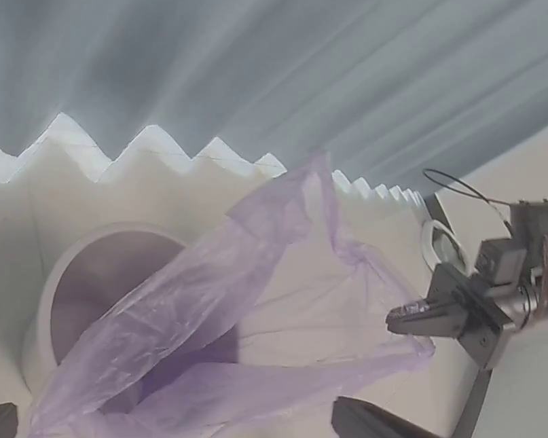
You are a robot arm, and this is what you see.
### Which is at less depth: point (466, 236) or point (30, 242)?
Of the two, point (466, 236) and point (30, 242), the one nearest the camera is point (30, 242).

### What's the length of the vector from point (216, 88) to point (128, 168)?
As the crow flies, point (216, 88) to point (128, 168) is 25 cm.

### Give me the range from the camera to point (9, 93).
Along the camera's viewing axis, point (9, 93) is 39 cm out.

### Camera distance of point (87, 260)?
Point (87, 260) appears at a camera distance of 35 cm.

### Less than 40 cm between the lens and point (128, 168)? Reply YES or NO.
NO.

### Estimate the distance between the camera and point (417, 386).
Along the camera's viewing axis, point (417, 386) is 122 cm out.

